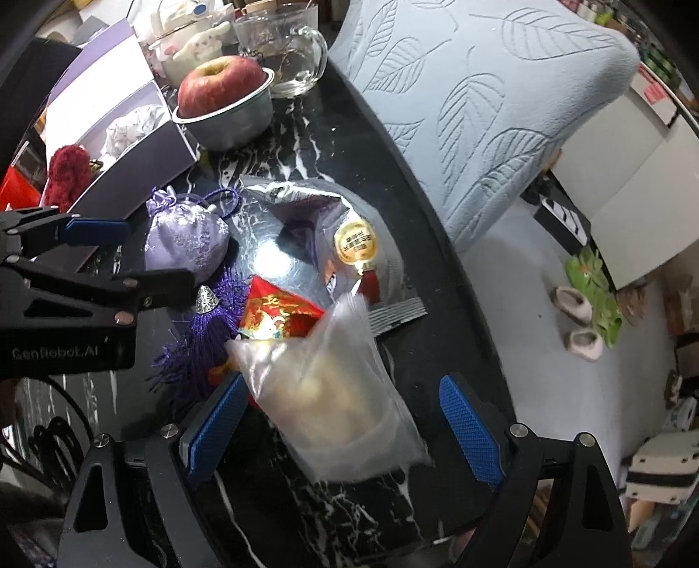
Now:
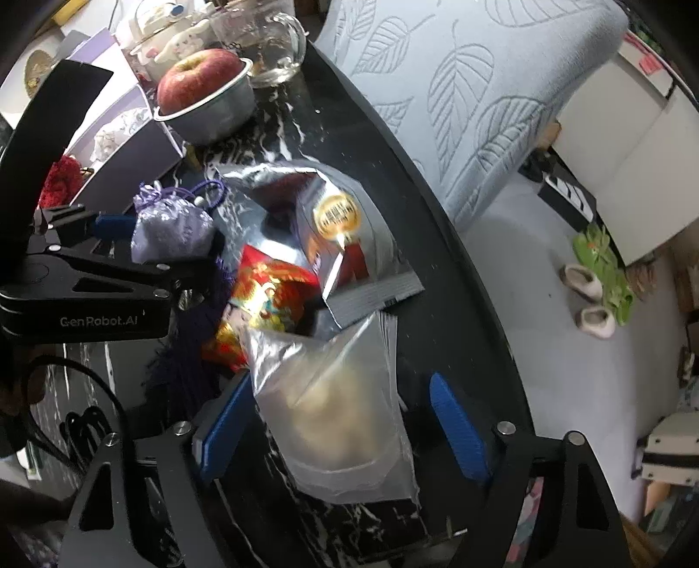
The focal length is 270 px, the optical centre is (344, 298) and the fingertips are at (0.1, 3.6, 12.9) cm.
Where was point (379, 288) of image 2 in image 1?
[388, 312]
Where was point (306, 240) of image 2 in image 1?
[323, 261]
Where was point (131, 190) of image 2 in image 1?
[142, 189]
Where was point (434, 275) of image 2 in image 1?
[437, 298]
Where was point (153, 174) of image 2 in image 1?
[165, 175]
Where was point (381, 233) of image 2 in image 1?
[394, 261]
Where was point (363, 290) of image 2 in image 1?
[374, 313]
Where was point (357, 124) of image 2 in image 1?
[371, 145]
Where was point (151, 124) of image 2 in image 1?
[169, 125]
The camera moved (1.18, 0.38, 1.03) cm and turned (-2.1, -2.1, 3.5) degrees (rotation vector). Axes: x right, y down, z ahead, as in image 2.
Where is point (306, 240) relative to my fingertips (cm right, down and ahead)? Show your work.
Same point in image 1: (323, 261)
Lens distortion: small
With the camera's turn undone = (323, 261) rotated by (2.1, 2.1, -3.5) degrees = (330, 252)
Parallax in x = 330 − 306 = 24 px
Pixels from centre = 330 − 344 = -14 px
Depth = (focal length × move right − pixels from centre × move ahead) ÷ parallax = (270 × 1.18 − (-14) × 1.03) ÷ 24 = (318.6 − (-14.42)) ÷ 24 = 333.02 ÷ 24 = 13.9 cm
Right of the camera = (x − centre x) × depth ÷ focal length = (306 − 344) × 13.9 ÷ 270 = -2.0 cm
Down from the camera = (y − centre y) × depth ÷ focal length = (240 − 298) × 13.9 ÷ 270 = -3.0 cm
Offset = (right, down, depth) − fingertips = (-2.0, -3.0, 13.9) − (0.1, 3.6, 12.9) = (-2.1, -6.6, 1.0) cm
Between the fingers? no
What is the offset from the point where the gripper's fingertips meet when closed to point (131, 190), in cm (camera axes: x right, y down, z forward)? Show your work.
Same point in image 1: (142, 189)
Lens distortion: too large to triangulate
Depth ≈ 18.0 cm
Right of the camera ≈ -20.1 cm
Down from the camera ≈ -10.2 cm
Offset = (right, down, depth) − fingertips = (-20.1, -10.2, 18.0) − (0.1, 3.6, 12.9) = (-20.2, -13.8, 5.1) cm
Between the fingers? no
